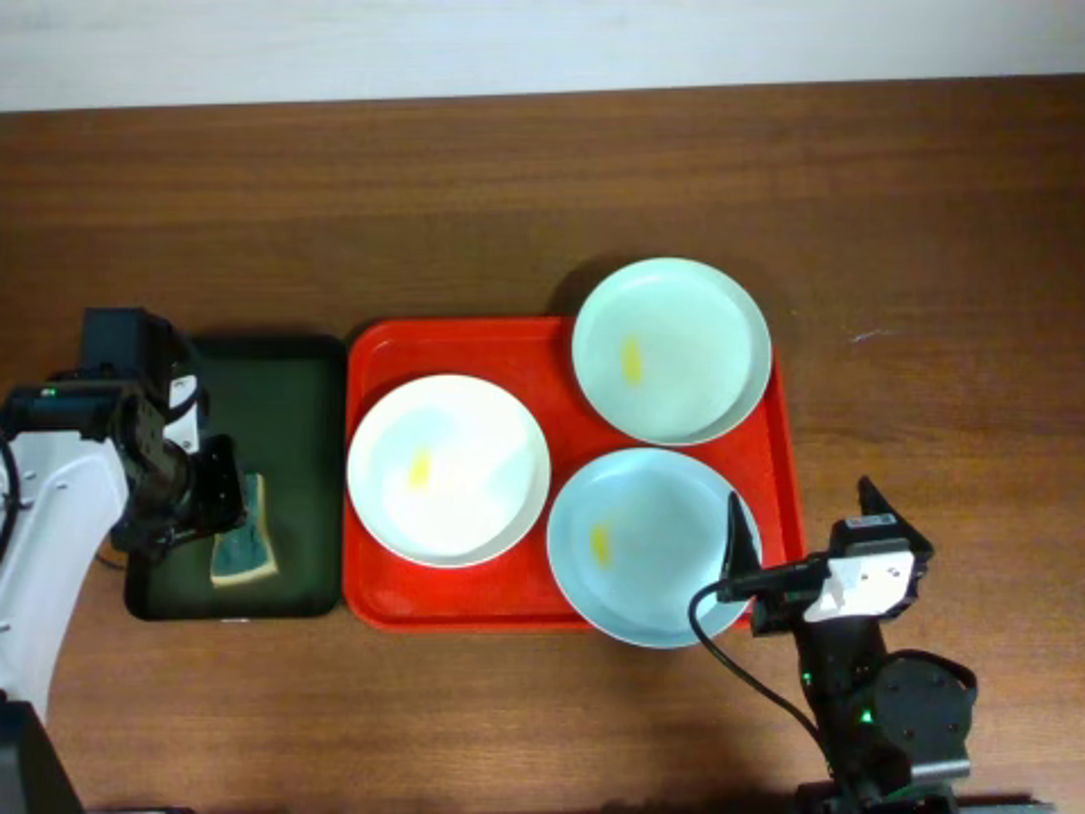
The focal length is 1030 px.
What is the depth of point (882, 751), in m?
0.621
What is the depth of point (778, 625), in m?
0.735
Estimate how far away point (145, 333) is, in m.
0.687
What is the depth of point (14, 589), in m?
0.478
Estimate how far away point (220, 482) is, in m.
0.753
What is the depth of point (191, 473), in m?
0.726
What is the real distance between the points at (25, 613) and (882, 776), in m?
0.498
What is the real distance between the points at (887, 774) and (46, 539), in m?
0.498
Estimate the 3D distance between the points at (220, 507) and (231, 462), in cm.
3.4
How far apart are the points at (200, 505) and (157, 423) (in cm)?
12.6
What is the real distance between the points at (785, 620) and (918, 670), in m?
0.124
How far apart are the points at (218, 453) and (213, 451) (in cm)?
0.4
